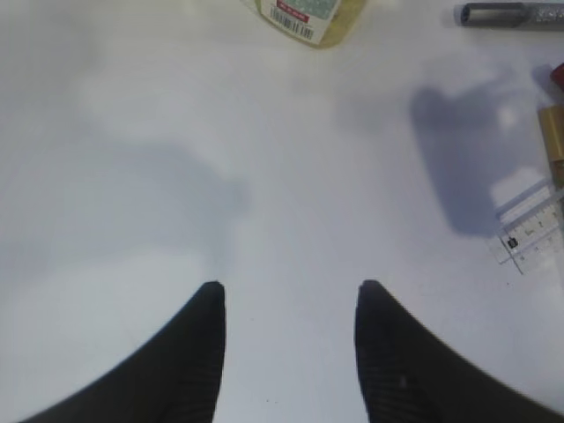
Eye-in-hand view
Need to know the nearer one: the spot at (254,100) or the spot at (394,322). the spot at (394,322)
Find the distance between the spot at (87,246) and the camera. ~24.9 cm
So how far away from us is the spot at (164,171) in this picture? ~25.1 cm
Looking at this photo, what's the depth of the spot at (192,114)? ~25.2 cm
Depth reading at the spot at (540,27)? ~26.1 cm
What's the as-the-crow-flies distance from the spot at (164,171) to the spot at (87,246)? ~6.1 cm
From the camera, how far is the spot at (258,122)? ~25.4 cm
